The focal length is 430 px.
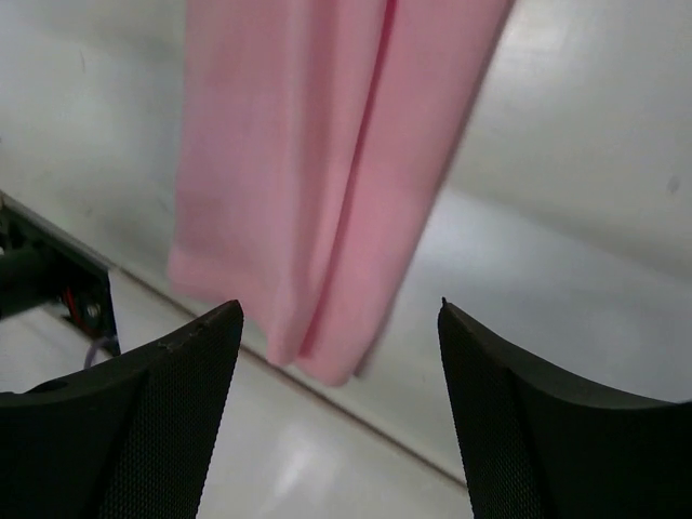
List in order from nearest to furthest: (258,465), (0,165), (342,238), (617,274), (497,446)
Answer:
(497,446), (617,274), (342,238), (258,465), (0,165)

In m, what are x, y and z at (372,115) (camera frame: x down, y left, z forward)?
(-0.069, -0.008, 0.209)

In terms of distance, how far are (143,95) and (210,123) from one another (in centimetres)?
6.7

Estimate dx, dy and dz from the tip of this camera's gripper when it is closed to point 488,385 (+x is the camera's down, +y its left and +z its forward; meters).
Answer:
(0.009, -0.035, -0.056)

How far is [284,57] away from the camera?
0.739 feet

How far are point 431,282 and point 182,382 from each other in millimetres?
147

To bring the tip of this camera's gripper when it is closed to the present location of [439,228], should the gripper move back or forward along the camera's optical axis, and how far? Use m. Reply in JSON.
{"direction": "forward", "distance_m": 0.060}

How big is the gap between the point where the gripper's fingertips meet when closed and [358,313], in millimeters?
104

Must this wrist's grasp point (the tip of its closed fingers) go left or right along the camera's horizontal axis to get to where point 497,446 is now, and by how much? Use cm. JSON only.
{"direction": "right", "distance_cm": 3.5}

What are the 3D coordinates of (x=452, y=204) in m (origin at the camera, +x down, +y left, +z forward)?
(-0.024, -0.046, 0.202)

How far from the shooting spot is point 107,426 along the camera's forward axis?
0.069 m

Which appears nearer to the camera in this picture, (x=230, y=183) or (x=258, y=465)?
(x=230, y=183)

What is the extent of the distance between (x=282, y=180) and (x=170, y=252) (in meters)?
0.133

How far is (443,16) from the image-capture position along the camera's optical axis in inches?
7.01

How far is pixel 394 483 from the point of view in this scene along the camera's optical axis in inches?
10.69

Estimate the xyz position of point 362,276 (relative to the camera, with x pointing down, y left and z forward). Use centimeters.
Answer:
(1.1, -0.4, 24.2)

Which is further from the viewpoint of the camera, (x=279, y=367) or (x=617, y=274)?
(x=279, y=367)

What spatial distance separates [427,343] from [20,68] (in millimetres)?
412

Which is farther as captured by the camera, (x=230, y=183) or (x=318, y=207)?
(x=230, y=183)

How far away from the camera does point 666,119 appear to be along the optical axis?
0.496 ft

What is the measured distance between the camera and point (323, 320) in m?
0.263

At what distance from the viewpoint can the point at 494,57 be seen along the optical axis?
173 mm

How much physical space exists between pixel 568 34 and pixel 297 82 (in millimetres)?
130

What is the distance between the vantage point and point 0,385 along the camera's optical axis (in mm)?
677

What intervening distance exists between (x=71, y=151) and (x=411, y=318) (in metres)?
0.327

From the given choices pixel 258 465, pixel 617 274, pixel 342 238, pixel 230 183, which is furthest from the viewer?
pixel 258 465

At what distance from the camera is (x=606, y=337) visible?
185mm
